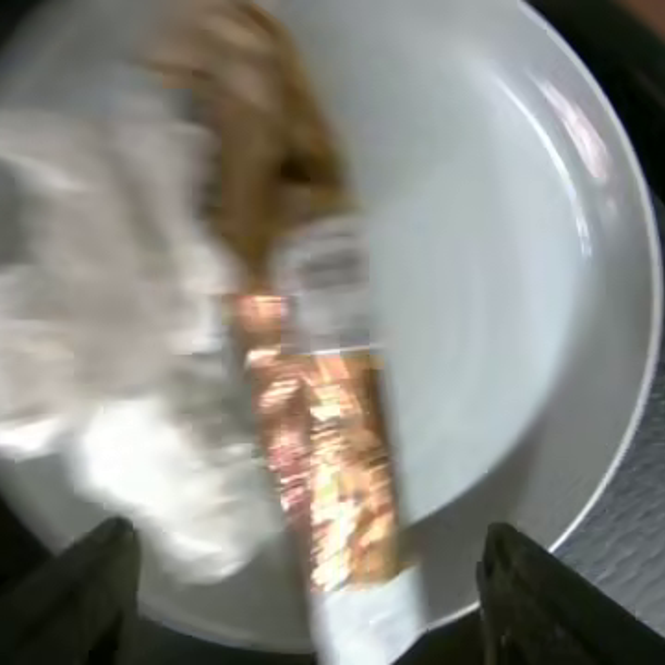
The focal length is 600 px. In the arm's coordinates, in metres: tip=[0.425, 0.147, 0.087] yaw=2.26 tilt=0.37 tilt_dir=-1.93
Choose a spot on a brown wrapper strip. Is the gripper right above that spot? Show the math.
Brown wrapper strip: at (320, 444)
Spot straight below the gripper: (348, 446)
Gap right in the image ≈ -0.007 m
Gap up in the image ≈ 0.001 m
Image right, in the arm's axes = (cos(yaw), sin(yaw)) = (cos(2.26), sin(2.26)) = (-0.636, 0.772)
Image up, in the arm's axes = (-sin(yaw), cos(yaw)) = (-0.772, -0.636)
Move = gap right × image right + gap up × image up = -0.007 × (-0.636, 0.772) + 0.001 × (-0.772, -0.636) = (0.004, -0.006) m
New position = tip + move = (0.425, 0.147) + (0.004, -0.006) = (0.429, 0.141) m
Length of the move = √(0.004² + (-0.006)²) = 0.007 m
Lined up (within 0.02 m)? 0.007 < 0.02, so yes
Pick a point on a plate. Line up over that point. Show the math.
Plate: at (531, 278)
Spot straight below the gripper: (348, 446)
Gap right in the image ≈ 0.047 m
Gap up in the image ≈ 0.041 m
Image right, in the arm's axes = (cos(yaw), sin(yaw)) = (cos(2.26), sin(2.26)) = (-0.636, 0.772)
Image up, in the arm's axes = (-sin(yaw), cos(yaw)) = (-0.772, -0.636)
Move = gap right × image right + gap up × image up = 0.047 × (-0.636, 0.772) + 0.041 × (-0.772, -0.636) = (-0.062, 0.010) m
New position = tip + move = (0.425, 0.147) + (-0.062, 0.010) = (0.363, 0.157) m
Length of the move = √((-0.062)² + 0.010²) = 0.063 m
Lined up before the move (within 0.02 m)? 0.063 ≥ 0.02, so no
